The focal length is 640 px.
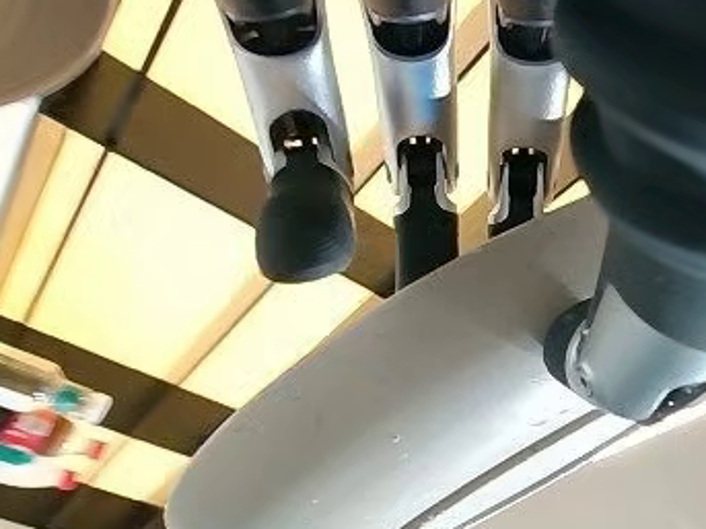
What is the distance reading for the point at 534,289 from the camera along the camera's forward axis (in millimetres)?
114

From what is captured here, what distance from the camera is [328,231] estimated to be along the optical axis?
0.129 metres

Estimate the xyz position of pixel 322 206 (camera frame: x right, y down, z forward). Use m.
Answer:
(-0.005, -0.011, 0.131)

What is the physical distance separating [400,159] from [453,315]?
0.060 meters

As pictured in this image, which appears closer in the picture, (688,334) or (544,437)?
(688,334)

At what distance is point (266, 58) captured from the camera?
0.414 feet

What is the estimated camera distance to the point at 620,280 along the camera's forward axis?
0.081 metres

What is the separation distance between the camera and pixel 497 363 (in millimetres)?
117

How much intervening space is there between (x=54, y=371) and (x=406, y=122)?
99.6 centimetres

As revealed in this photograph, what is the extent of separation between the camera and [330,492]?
0.451 ft

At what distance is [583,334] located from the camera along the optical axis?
0.337ft

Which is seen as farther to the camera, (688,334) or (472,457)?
(472,457)

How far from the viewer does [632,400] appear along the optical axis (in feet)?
0.321

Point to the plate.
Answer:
(402,433)

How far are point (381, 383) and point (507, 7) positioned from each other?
81 mm

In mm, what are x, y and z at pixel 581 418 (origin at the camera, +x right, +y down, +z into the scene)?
(46, 32, 126)

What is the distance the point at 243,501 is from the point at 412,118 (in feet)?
0.311
